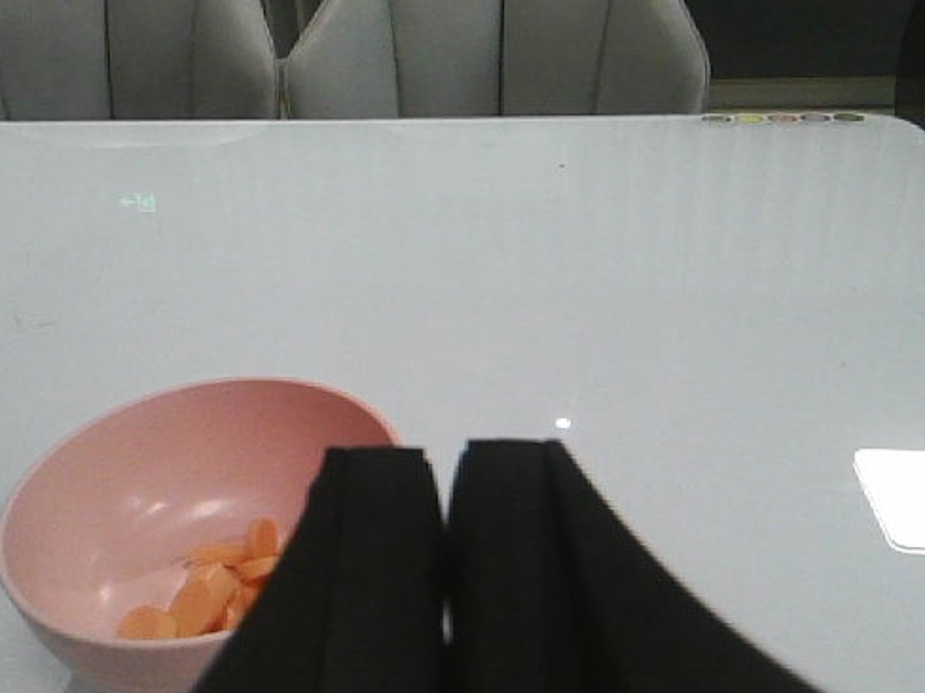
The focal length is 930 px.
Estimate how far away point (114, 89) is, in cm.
116.5
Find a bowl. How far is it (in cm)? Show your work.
Location: (173, 472)
Edge pixels: (52, 649), (274, 378)
Apparent span = √((274 − 52)² + (649 − 378)²) = 350 px
Actual span ≈ 13.4 cm
Distance from the camera = focal length × actual span / apparent span = 930 × 13.4 / 350 = 35.6 cm
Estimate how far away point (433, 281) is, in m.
0.574
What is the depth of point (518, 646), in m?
0.082
